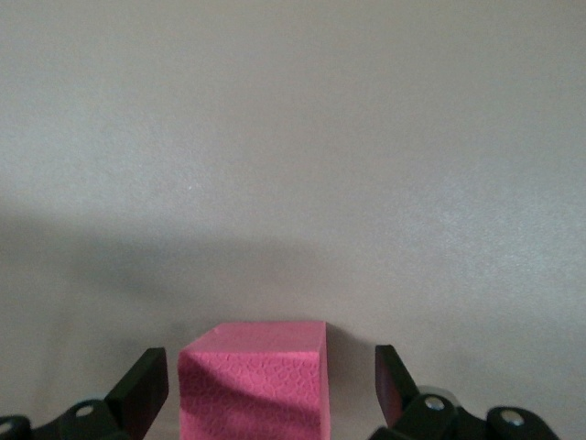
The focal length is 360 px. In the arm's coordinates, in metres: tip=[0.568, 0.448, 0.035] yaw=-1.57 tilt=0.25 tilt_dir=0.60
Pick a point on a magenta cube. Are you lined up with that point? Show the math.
Magenta cube: at (255, 381)
Where the gripper would land: (271, 350)
Offset right in the image ≈ -0.001 m
Offset up in the image ≈ -0.006 m
Image right, in the arm's axes = (cos(yaw), sin(yaw)) = (cos(-1.57), sin(-1.57)) = (0.001, -1.000)
Image up, in the arm's axes = (-sin(yaw), cos(yaw)) = (1.000, 0.001)
Move = offset right · image right + offset up · image up = -0.001 · (0.001, -1.000) + (-0.006) · (1.000, 0.001) = (-0.006, 0.001) m
New position = tip + move = (0.568, 0.448) + (-0.006, 0.001) = (0.562, 0.449) m
Distance to move = √((-0.006)² + 0.001²) = 0.006 m
Lined up (within 0.02 m)? 0.006 < 0.02, so yes
